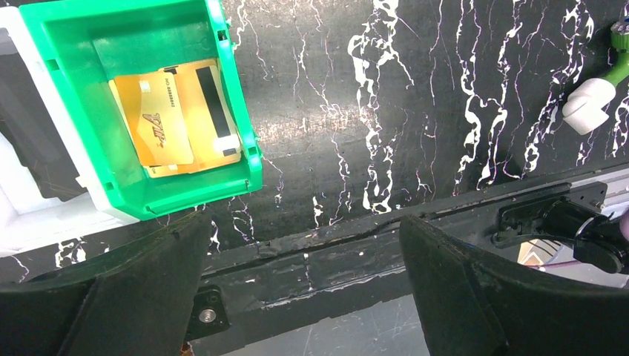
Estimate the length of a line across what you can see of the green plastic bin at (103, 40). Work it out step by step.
Actual size ≈ 11.8 cm
Edge pixels: (71, 116), (236, 71)
Size in pixels = sqrt((236 - 71)^2 + (116 - 71)^2) = 171 px
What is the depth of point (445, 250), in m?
0.101
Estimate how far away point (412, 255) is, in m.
0.133
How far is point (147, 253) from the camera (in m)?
0.094
